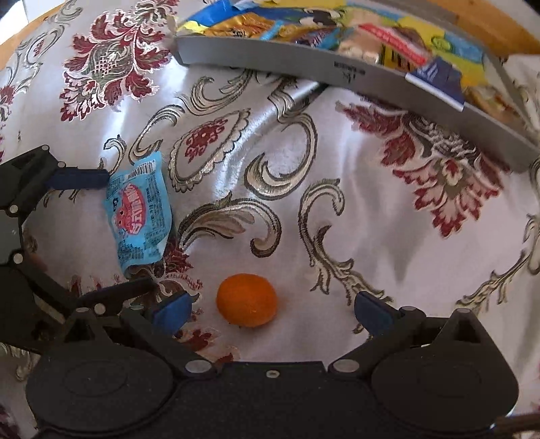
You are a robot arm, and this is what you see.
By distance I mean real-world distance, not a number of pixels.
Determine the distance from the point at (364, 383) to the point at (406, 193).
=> 5.6 in
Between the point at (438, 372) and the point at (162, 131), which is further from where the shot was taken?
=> The point at (162, 131)
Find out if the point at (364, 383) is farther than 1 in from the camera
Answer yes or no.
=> Yes
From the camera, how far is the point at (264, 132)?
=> 6.7 in
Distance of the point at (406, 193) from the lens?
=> 6.1 in
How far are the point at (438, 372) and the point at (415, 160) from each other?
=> 5.8 in
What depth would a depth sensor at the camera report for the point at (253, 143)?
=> 6.6 in
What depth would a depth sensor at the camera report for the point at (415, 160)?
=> 6.0 in
